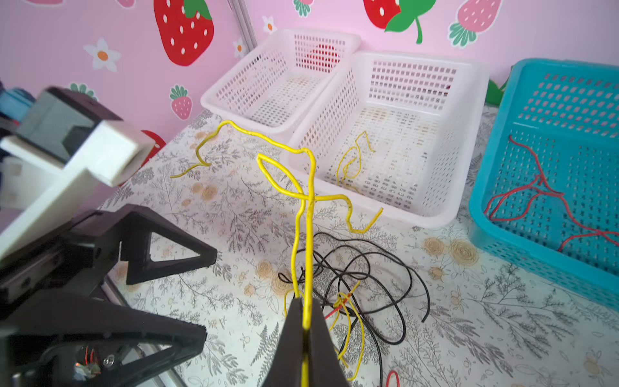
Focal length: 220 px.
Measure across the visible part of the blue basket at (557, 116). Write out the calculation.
Actual size: about 33.5 cm
Edges: (544, 59), (544, 277)
Apparent size = 277 - 59 = 218 px
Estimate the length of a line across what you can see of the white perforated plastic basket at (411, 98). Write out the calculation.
Actual size: about 26.3 cm
Edges: (309, 111), (472, 151)
Apparent size = sqrt((472 - 309)^2 + (151 - 111)^2) = 168 px
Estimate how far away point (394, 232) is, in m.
0.369
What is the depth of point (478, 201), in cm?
26.2
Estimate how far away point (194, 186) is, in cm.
50.9
